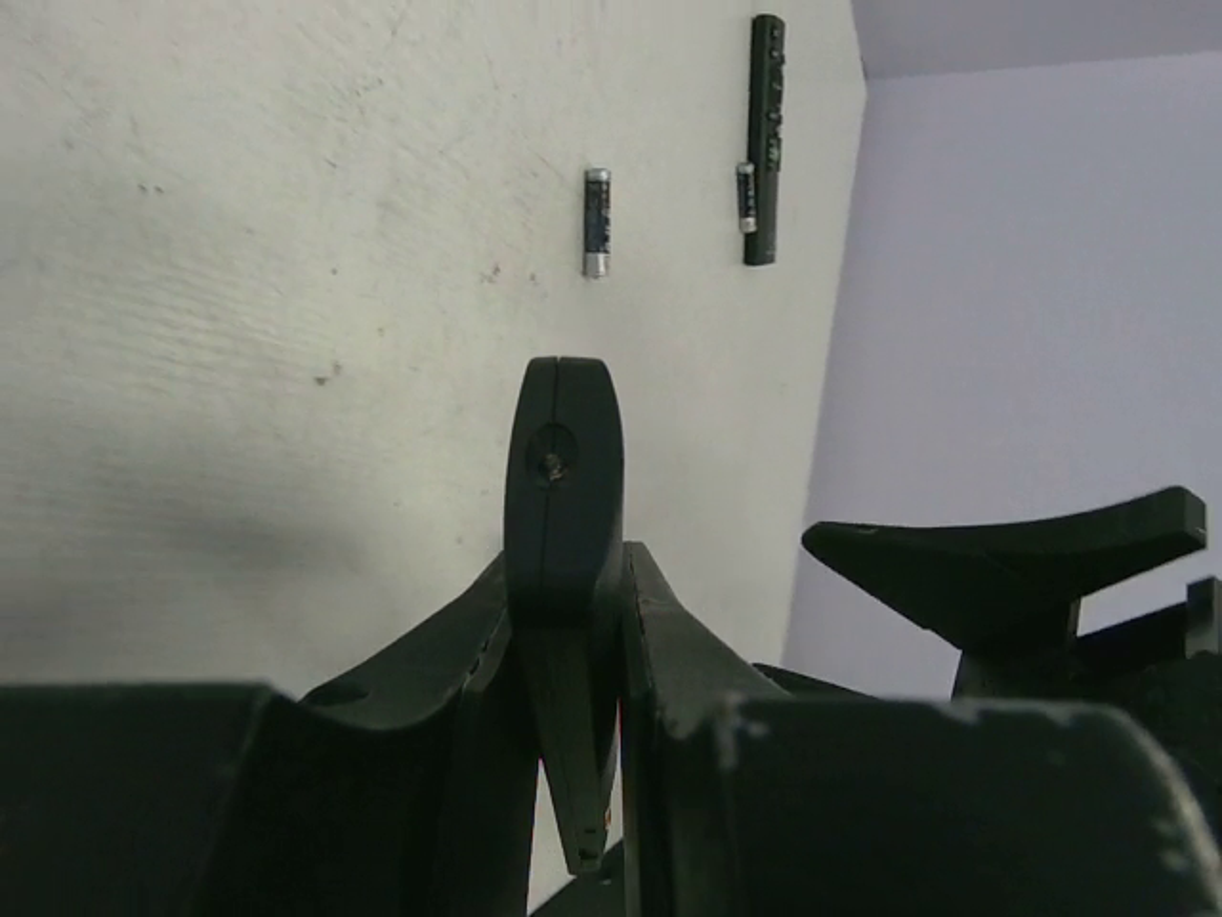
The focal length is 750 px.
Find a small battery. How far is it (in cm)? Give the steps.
Position in the image: (596, 266)
Opposite edges: (596, 278), (598, 169)
Size in pixels = √((598 − 596)² + (278 − 169)²) = 109 px
Physical size ≈ 4.3 cm
Depth = focal length × physical size / size in pixels = 750 × 4.3 / 109 = 29.6 cm
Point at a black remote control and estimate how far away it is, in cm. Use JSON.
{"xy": [770, 123], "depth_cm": 48.4}
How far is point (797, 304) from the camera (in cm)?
66.5
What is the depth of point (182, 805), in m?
0.031
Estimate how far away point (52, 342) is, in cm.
13.7
